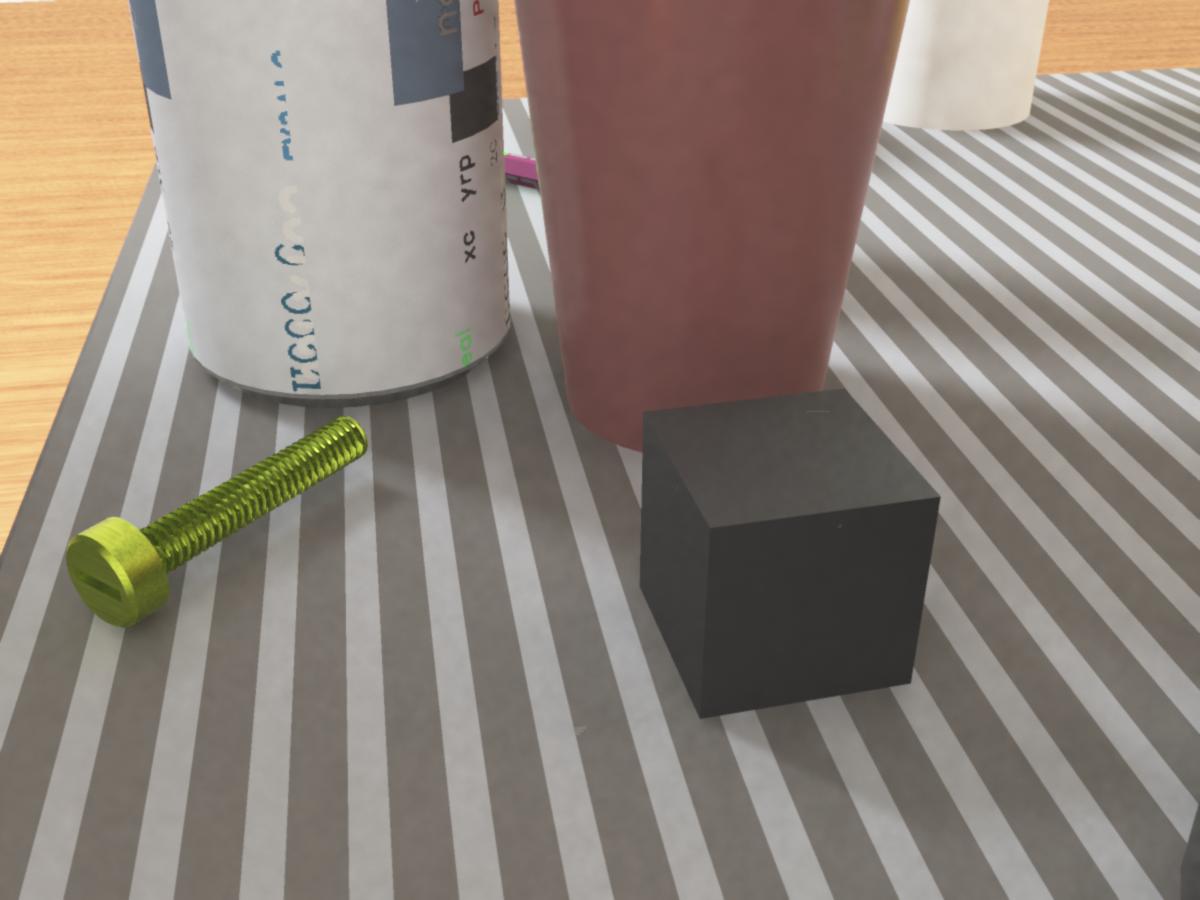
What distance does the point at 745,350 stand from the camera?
0.216 meters

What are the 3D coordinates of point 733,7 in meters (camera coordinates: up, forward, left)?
(0.063, 0.181, -0.019)

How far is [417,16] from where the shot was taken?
212mm

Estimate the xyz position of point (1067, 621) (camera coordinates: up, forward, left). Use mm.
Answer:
(-25, 188, -69)

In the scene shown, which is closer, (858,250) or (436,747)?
(436,747)

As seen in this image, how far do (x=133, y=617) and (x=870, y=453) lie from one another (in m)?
0.106

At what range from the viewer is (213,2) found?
0.205m

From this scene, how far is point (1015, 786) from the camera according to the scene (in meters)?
0.159

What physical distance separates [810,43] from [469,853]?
12.2cm

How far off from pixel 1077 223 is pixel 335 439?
0.706 ft

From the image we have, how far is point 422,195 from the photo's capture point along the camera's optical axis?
227 millimetres

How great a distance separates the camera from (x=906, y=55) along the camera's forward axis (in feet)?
1.317

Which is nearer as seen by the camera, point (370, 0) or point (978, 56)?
point (370, 0)

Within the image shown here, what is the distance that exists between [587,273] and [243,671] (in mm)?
86

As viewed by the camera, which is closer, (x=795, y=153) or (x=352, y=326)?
(x=795, y=153)

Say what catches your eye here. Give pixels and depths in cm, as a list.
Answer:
- cube (783,549): 15.9 cm

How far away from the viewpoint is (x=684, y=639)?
6.80 inches

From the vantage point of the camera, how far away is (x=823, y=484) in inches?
6.42
